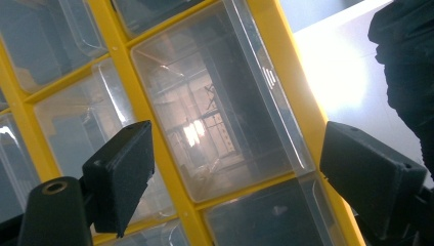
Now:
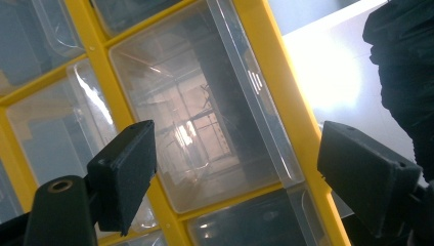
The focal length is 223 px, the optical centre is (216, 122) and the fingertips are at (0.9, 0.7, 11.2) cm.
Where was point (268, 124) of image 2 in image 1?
[281, 117]
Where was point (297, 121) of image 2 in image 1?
[308, 115]
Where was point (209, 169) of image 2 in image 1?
[219, 165]
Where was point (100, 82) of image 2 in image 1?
[123, 80]
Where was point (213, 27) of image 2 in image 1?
[228, 27]
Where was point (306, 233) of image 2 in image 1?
[318, 220]
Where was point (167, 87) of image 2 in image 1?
[178, 86]
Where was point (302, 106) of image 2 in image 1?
[313, 100]
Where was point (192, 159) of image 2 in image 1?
[205, 155]
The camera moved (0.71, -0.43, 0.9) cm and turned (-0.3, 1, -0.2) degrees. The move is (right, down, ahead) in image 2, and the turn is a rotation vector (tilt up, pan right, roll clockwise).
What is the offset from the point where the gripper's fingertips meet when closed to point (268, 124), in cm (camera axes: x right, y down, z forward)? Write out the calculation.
Match in image 1: (281, 117)
Lens distortion: small
Corrected for the turn = (281, 117) rotated by (0.3, -1, 0.2) degrees = (277, 116)
Shift in x = 277 - 268 = 9 px, too small to triangulate
Depth by eye: about 11.9 cm
Right of the camera = (x - centre x) * depth / focal length = (268 - 216) * 11.9 / 223 = 2.8 cm
Down from the camera = (y - centre y) * depth / focal length = (124 - 122) * 11.9 / 223 = 0.1 cm
Offset = (right, down, depth) - fingertips = (2.8, 0.1, 11.9) - (0.9, 0.7, 11.2) = (1.9, -0.6, 0.7) cm
Between the fingers? maybe
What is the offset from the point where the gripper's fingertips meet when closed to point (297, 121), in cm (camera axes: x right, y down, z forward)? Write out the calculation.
Match in image 1: (308, 115)
Lens distortion: small
Corrected for the turn = (308, 115) rotated by (0.3, -1, 0.2) degrees = (304, 114)
Shift in x = 304 - 297 = 7 px, too small to triangulate
Depth by eye: about 12.1 cm
Right of the camera = (x - centre x) * depth / focal length = (297 - 216) * 12.1 / 223 = 4.4 cm
Down from the camera = (y - centre y) * depth / focal length = (121 - 122) * 12.1 / 223 = -0.1 cm
Offset = (right, down, depth) - fingertips = (4.4, -0.1, 12.1) - (0.9, 0.7, 11.2) = (3.5, -0.8, 0.9) cm
Between the fingers? maybe
